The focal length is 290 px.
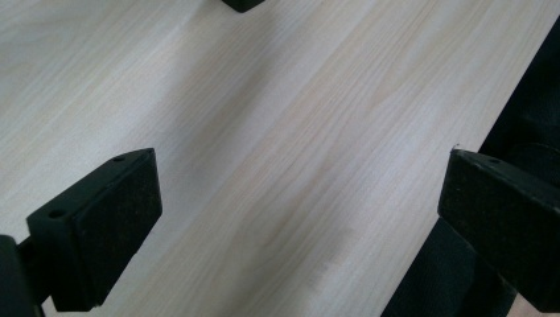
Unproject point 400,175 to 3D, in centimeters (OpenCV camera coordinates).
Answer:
(7.0, 0.9, 16.6)

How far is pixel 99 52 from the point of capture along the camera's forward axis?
0.164 meters

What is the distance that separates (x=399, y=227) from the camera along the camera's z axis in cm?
15.9

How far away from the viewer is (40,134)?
0.151 m

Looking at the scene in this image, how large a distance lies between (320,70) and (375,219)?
93 millimetres

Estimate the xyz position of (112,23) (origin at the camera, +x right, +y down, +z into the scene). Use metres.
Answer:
(-0.099, -0.080, 0.168)

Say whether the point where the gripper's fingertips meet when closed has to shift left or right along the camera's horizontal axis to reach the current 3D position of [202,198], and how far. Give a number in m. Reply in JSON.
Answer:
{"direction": "left", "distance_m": 0.051}

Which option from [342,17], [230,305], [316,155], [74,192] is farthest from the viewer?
[342,17]

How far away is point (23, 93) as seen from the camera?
15.4 cm

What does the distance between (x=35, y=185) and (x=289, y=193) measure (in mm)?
131

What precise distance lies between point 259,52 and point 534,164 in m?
0.191

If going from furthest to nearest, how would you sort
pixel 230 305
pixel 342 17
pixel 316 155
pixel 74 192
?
pixel 342 17
pixel 316 155
pixel 230 305
pixel 74 192

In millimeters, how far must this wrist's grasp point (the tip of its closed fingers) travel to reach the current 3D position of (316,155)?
53

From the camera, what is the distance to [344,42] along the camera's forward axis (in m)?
0.180

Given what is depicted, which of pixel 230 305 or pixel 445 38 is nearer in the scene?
pixel 230 305

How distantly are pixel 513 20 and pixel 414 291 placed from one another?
0.195 meters

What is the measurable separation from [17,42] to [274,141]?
15.4cm

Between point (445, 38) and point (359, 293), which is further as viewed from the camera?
point (445, 38)

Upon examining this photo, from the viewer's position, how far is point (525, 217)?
66 mm

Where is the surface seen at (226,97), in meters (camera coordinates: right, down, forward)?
(-0.031, -0.036, 0.165)

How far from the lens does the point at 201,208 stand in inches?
5.93

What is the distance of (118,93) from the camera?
0.159 meters

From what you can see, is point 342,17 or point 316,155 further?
point 342,17

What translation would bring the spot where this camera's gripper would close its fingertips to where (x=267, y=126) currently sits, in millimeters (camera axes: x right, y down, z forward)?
(-17, -21, 52)

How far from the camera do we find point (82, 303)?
0.061 m

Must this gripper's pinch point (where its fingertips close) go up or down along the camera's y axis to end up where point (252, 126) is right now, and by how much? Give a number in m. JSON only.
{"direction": "up", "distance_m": 0.020}

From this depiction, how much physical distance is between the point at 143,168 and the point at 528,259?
0.100 meters
